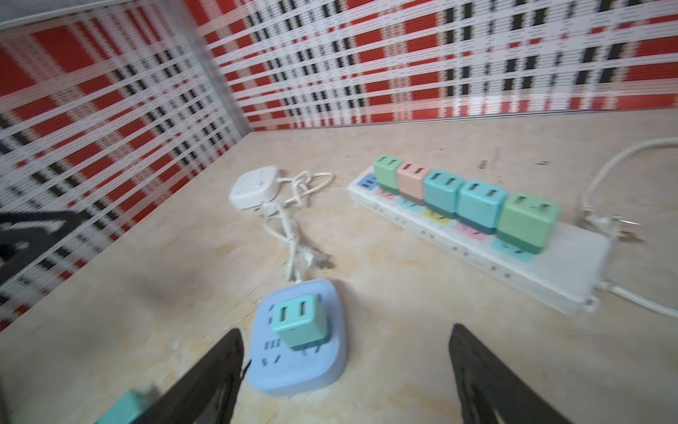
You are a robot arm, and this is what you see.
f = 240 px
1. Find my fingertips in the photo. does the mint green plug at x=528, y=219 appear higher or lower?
higher
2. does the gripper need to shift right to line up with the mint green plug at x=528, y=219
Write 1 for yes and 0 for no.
1
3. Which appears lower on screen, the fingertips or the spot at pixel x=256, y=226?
the fingertips
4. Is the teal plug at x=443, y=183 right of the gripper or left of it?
right
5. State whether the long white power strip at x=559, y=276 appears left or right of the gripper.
right
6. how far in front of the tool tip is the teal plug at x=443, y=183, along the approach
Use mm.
around 191 millimetres
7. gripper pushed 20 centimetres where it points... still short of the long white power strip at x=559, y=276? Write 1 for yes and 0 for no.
0
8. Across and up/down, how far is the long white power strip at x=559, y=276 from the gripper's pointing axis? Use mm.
193 millimetres to the right and 57 millimetres down
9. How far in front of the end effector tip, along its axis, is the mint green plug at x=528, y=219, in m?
around 0.125 metres
